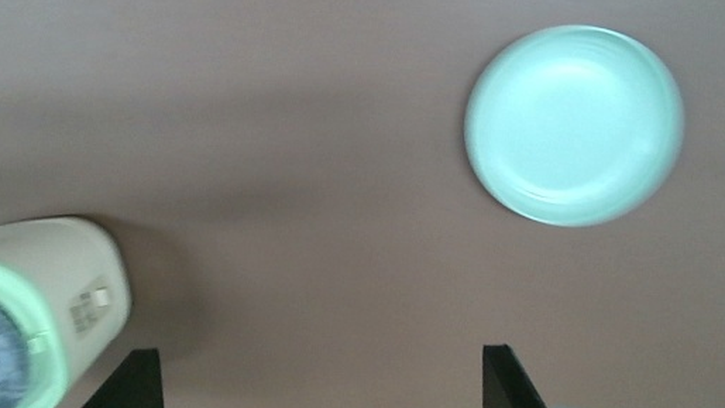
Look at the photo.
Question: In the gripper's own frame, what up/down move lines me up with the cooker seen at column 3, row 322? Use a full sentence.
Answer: The up/down offset of the cooker seen at column 3, row 322 from the tool axis, in the end effector's frame, is 12.9 cm down.

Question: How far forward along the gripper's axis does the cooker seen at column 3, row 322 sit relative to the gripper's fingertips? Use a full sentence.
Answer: To be level with the cooker seen at column 3, row 322, the gripper must still advance 28.8 cm.

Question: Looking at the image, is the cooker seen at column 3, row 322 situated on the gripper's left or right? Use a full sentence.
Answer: In the photo, the cooker seen at column 3, row 322 is found to the left of the gripper.

